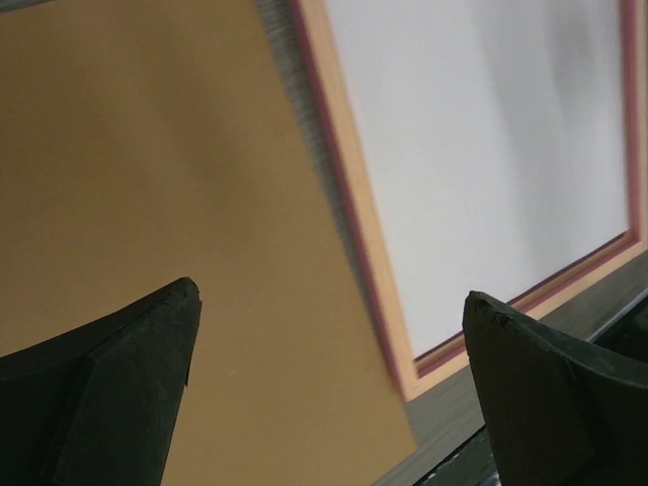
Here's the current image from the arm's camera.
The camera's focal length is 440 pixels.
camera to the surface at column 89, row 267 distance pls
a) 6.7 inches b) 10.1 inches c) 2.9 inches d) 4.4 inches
b
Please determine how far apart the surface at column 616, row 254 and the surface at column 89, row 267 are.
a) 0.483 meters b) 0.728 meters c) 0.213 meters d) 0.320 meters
a
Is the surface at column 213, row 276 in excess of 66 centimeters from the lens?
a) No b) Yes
a
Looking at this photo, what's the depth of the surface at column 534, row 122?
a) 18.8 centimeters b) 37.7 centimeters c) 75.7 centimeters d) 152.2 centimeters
b
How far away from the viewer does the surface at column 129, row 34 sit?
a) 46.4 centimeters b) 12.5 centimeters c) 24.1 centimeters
c
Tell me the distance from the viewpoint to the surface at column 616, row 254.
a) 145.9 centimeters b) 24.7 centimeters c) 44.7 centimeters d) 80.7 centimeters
c
